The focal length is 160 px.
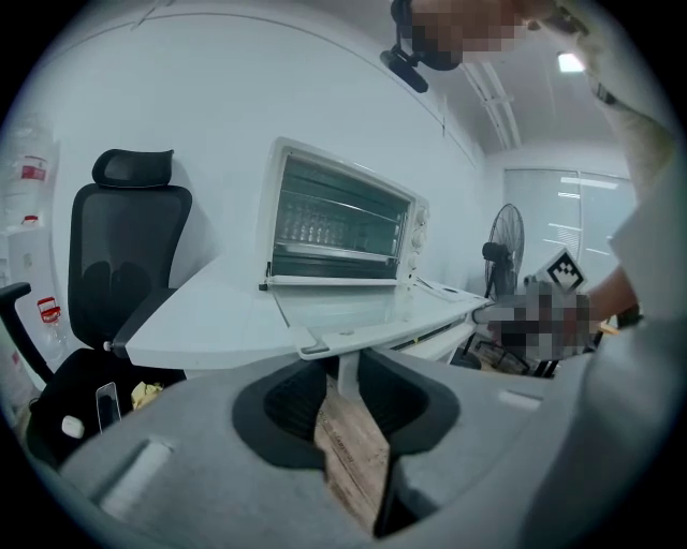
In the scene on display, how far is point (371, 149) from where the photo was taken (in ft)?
2.608

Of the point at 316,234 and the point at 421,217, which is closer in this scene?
the point at 421,217

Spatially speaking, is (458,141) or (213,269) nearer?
(213,269)

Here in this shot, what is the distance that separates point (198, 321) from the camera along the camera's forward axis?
0.153 metres

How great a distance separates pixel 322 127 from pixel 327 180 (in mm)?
614

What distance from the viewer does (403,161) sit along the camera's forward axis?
0.925 metres

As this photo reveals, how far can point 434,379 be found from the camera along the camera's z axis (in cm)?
6.1

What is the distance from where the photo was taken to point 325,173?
0.287 meters

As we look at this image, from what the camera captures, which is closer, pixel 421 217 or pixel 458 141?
pixel 421 217

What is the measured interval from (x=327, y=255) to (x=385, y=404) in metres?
0.284

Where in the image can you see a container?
(27, 209)

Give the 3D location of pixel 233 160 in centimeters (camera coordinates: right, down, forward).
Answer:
(-44.1, -45.0, 50.3)

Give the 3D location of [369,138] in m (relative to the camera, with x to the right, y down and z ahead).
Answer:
(0.156, -0.765, 0.771)

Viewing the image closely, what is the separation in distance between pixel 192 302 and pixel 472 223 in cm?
246.2

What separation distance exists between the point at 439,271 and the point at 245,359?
1.643 metres

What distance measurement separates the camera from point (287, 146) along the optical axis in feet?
0.711

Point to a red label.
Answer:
(33, 169)

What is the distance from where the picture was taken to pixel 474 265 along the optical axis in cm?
197.3

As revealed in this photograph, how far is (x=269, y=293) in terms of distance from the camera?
285mm
